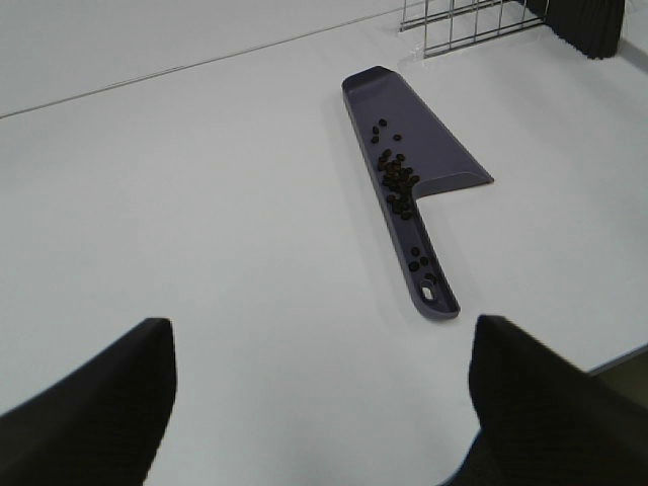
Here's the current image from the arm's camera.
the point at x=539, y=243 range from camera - 45.0 cm
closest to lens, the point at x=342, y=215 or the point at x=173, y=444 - the point at x=173, y=444
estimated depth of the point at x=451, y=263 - 44.3 cm
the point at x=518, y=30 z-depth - 68.1 cm
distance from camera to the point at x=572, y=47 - 64.5 cm
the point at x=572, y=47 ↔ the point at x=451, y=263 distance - 38.9 cm
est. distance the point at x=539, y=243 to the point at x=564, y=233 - 2.7 cm
